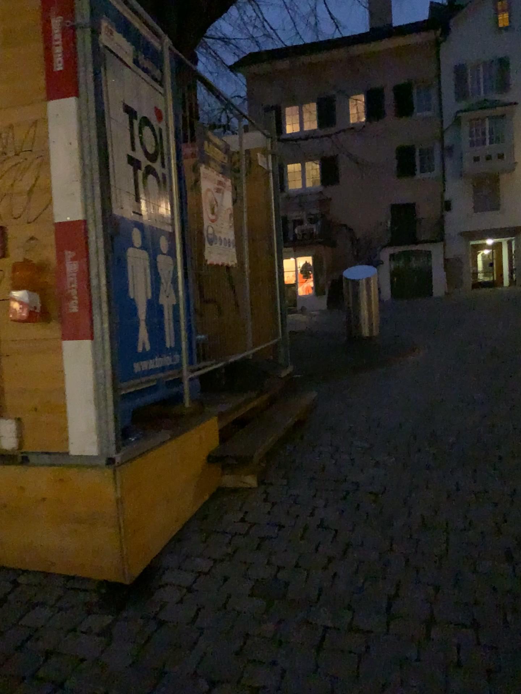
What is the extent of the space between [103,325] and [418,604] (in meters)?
1.69

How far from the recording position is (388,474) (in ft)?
11.6

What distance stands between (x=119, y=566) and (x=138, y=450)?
50 cm

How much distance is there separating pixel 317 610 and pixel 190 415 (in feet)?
4.82

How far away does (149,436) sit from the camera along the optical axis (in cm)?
281

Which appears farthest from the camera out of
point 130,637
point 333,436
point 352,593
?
point 333,436

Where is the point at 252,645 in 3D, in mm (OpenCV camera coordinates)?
(-24, 1073, 2016)

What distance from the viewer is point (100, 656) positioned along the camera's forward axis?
1983 millimetres

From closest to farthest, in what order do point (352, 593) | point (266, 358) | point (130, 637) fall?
point (130, 637) < point (352, 593) < point (266, 358)

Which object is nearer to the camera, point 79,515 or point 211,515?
point 79,515

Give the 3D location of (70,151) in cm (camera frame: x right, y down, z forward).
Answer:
(-79, -78, 240)

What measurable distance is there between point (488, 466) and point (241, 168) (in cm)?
271

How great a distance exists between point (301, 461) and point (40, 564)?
1.79 m

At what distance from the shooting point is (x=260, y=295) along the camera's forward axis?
4.99 metres

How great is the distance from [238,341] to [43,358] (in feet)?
6.37

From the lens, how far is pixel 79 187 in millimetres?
2398

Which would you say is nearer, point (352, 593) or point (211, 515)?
point (352, 593)

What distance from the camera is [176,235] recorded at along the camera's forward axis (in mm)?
3254

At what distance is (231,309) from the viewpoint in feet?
13.6

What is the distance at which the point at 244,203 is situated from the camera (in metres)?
4.40

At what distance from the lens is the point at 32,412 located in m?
2.57

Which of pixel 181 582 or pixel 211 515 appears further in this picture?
pixel 211 515

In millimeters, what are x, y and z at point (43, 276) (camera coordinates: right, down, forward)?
(-956, -279, 2547)
